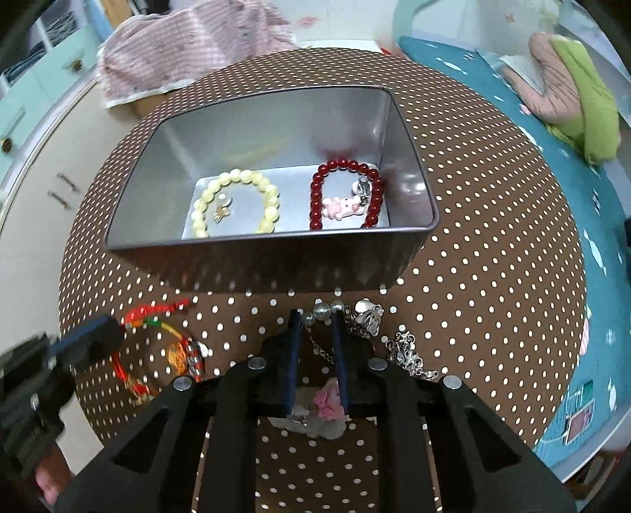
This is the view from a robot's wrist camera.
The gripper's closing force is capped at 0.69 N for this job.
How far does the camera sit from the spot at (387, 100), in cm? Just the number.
11.1
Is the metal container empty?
No, it holds bracelets.
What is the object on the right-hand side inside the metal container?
It is a dark red beaded bracelet with a pink charm.
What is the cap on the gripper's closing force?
The closing force is capped at 0.69 N.
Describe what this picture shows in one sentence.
A black gripper reaches over a round table with a brown polka-dot cover, where two beaded bracelets lie in a grey metal container and more jewellery lies outside it.
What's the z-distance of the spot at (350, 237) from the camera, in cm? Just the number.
7.6
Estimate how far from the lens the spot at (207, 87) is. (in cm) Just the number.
25.3
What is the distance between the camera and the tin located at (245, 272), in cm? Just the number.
10.6
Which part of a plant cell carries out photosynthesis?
Photosynthesis takes place in the chloroplasts.
